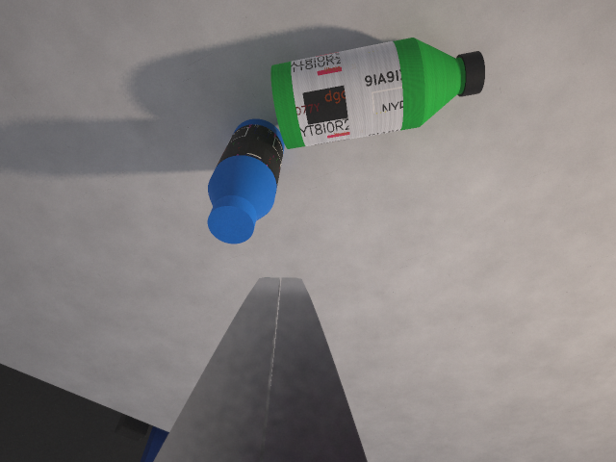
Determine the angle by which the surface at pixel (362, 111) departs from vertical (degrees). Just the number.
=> 85
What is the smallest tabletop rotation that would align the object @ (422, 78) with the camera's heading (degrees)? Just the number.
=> 78
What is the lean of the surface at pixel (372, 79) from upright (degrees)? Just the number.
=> 59
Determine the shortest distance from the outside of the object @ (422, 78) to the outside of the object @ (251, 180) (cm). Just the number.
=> 1.0
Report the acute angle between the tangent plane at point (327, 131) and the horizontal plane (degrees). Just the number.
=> 28
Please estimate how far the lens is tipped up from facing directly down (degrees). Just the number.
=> 36
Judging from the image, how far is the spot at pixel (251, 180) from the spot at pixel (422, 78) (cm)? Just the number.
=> 13.5
